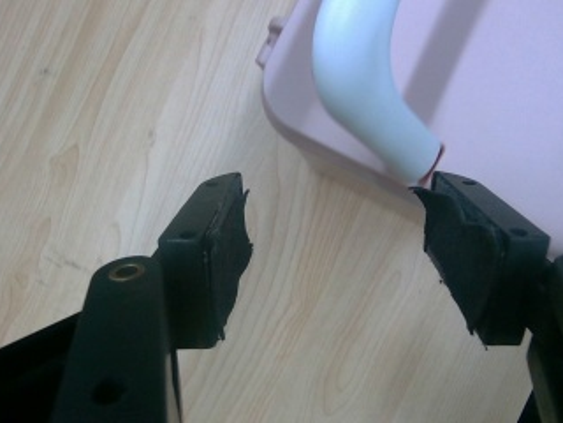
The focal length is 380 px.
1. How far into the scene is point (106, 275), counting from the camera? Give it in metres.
~0.075 metres
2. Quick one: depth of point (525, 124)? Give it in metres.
~0.173 metres
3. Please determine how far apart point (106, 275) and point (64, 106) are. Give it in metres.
~0.328 metres
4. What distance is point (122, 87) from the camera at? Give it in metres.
~0.337 metres
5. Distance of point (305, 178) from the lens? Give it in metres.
~0.305 metres
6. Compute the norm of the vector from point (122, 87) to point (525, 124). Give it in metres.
~0.307 metres
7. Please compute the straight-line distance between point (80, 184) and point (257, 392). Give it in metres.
~0.230 metres
